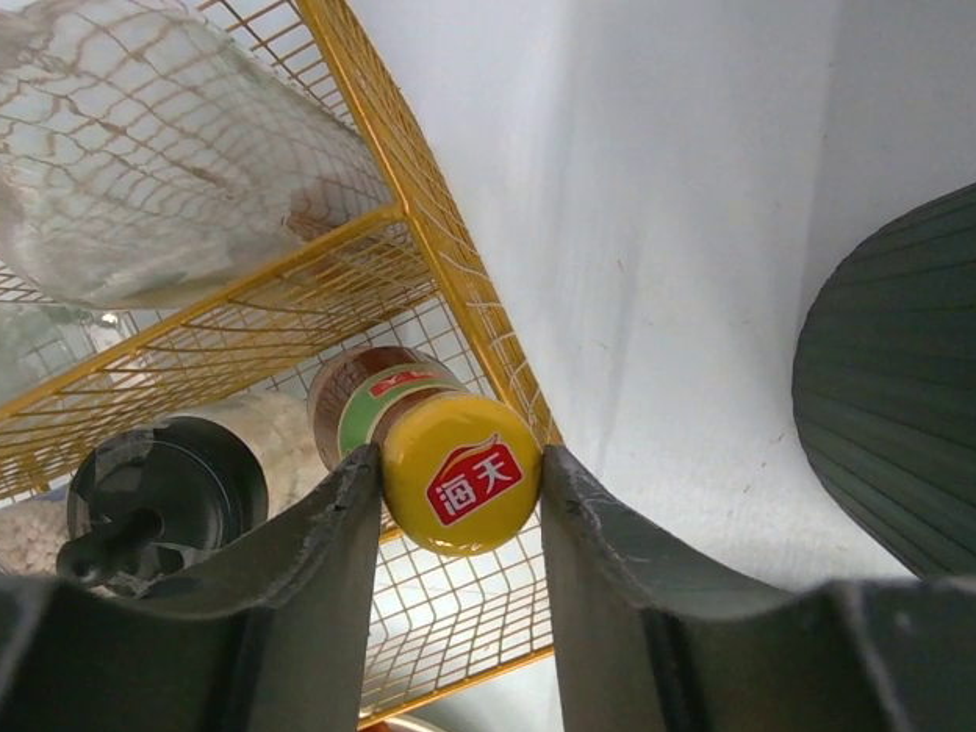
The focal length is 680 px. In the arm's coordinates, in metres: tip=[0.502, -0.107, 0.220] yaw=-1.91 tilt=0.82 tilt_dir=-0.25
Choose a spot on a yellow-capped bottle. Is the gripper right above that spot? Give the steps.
Yellow-capped bottle: pixel (463, 452)
Where the gripper would land: (463, 462)
Offset right in the picture ≈ 0.002 m
Offset up in the picture ≈ 0.005 m
Picture right, in the arm's axes = (cos(yaw), sin(yaw)) = (cos(-1.91), sin(-1.91)) = (-0.333, -0.943)
Picture up, in the arm's axes = (-sin(yaw), cos(yaw)) = (0.943, -0.333)
Move = offset right × picture right + offset up × picture up = 0.002 × (-0.333, -0.943) + 0.005 × (0.943, -0.333) = (0.004, -0.004) m
Goal = tip + move = (0.502, -0.107) + (0.004, -0.004) = (0.506, -0.111) m
Length of the move = √(0.004² + (-0.004)²) = 0.006 m
Lined up (within 0.02 m)? 0.006 < 0.02, so yes
